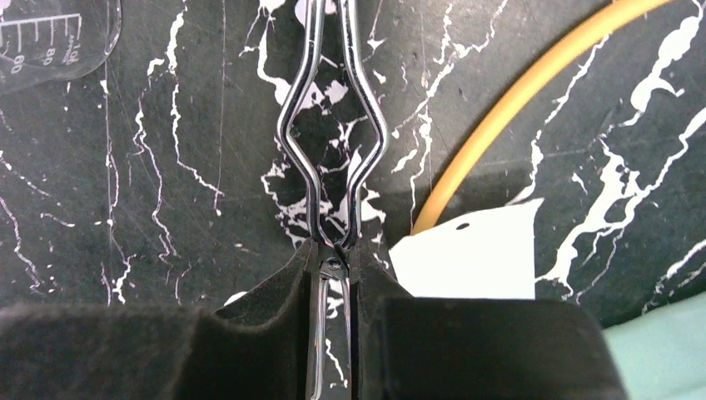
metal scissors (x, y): x=313, y=185
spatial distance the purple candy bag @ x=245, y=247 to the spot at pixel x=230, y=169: No purple candy bag visible.
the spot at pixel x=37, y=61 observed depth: 8.9 cm.
